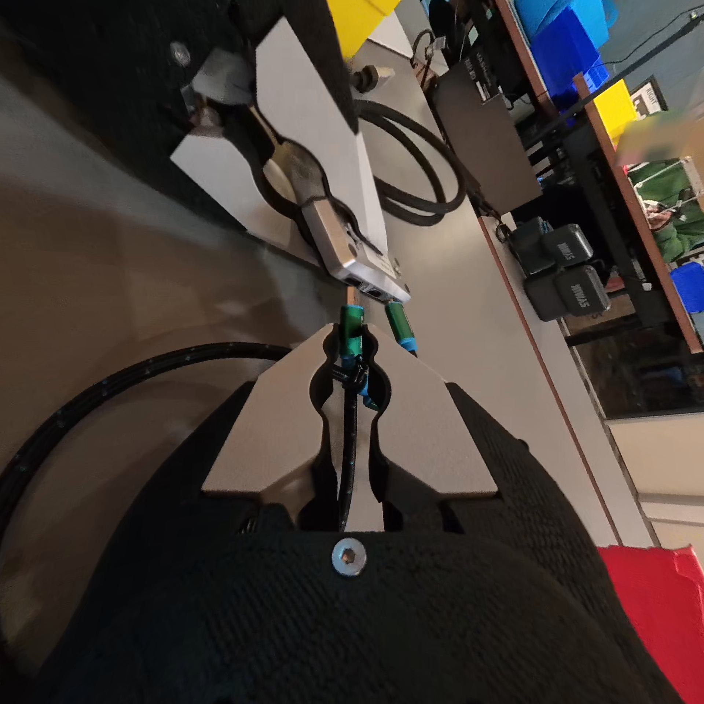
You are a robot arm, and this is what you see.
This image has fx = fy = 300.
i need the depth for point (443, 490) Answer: Approx. 6.4 centimetres.
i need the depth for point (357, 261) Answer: Approx. 14.2 centimetres.
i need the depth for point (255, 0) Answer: Approx. 9.2 centimetres.
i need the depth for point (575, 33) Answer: Approx. 120.6 centimetres.
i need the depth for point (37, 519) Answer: Approx. 9.3 centimetres.
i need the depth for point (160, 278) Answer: Approx. 13.5 centimetres.
